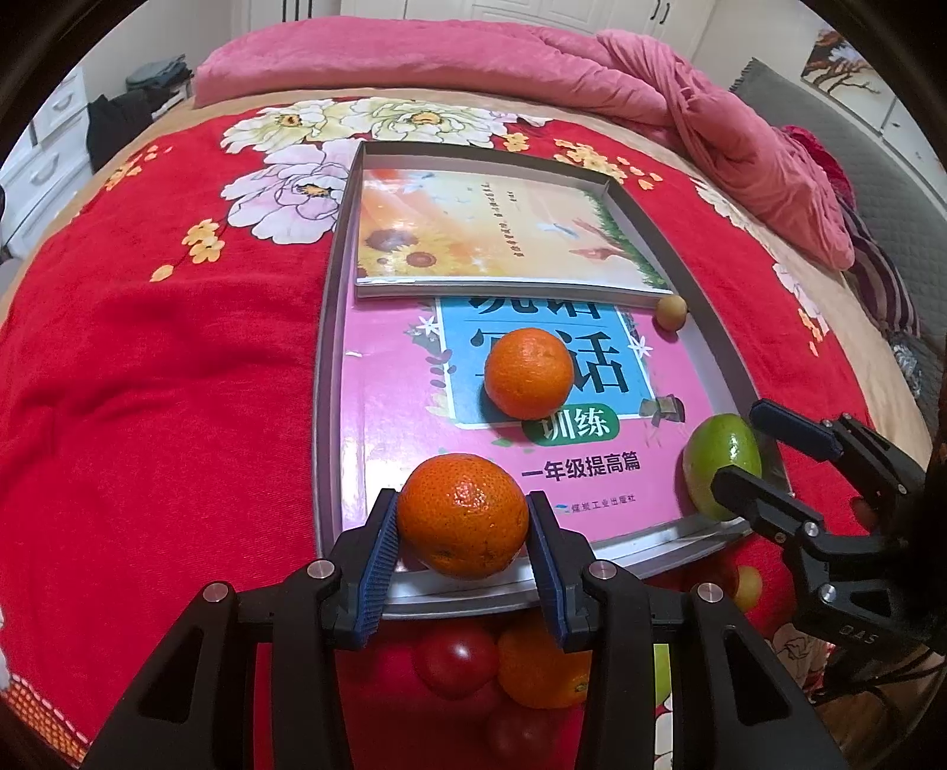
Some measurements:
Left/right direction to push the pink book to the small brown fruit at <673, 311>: right.
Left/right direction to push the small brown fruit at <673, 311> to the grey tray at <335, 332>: left.
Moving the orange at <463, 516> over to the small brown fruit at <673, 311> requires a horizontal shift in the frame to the right.
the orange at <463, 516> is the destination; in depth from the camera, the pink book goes closer
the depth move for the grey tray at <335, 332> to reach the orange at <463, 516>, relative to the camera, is closer
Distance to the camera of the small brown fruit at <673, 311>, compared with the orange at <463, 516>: farther.
